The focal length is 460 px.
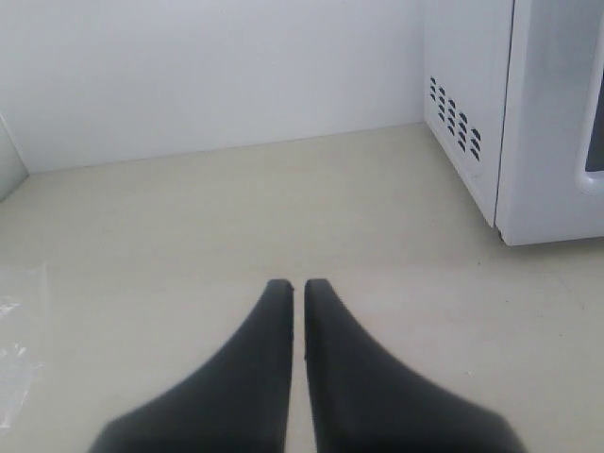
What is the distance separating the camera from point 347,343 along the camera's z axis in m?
0.081

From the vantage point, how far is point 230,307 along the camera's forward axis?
392 mm

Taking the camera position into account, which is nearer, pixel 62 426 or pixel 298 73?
pixel 62 426

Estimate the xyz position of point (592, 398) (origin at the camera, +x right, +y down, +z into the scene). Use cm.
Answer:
(17.2, 11.4, 27.6)

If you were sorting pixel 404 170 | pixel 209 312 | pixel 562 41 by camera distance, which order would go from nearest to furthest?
pixel 562 41, pixel 209 312, pixel 404 170

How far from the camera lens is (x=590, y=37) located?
0.280 m

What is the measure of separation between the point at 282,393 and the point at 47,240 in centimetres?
53.6

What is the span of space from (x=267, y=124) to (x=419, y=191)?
244 millimetres

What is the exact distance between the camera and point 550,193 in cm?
33.7

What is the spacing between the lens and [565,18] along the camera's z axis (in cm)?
27.2

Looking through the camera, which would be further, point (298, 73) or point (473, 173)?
point (298, 73)

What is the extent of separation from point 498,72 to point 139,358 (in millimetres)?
343

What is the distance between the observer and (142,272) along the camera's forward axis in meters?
0.452

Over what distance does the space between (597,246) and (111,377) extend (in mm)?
398

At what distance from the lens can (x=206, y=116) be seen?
63.9cm

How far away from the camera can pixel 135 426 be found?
0.184 feet

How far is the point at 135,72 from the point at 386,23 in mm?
324

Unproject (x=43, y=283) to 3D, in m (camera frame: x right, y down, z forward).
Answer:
(-0.249, 0.076, 0.456)

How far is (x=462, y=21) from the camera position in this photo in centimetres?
40.7

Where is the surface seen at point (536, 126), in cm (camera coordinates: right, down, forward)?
(15.4, -5.1, 30.6)

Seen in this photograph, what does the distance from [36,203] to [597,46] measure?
62.4 cm

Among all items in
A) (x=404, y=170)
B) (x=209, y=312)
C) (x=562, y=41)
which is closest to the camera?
(x=562, y=41)
